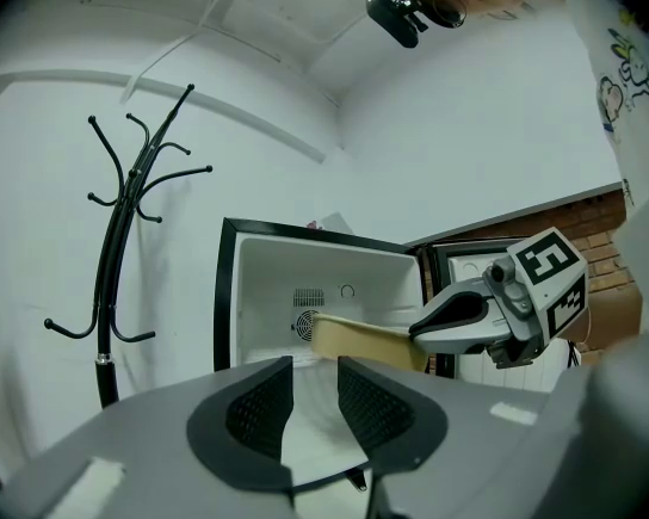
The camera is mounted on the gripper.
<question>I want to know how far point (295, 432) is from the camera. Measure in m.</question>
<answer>0.320 meters</answer>
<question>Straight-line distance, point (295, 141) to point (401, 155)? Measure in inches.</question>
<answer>26.1 inches</answer>
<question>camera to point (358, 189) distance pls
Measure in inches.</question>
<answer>45.7 inches</answer>
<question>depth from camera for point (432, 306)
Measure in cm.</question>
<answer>19.7 centimeters</answer>
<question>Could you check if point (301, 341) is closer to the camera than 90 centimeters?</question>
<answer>yes</answer>
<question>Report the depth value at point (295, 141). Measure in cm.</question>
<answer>105.3 centimeters</answer>
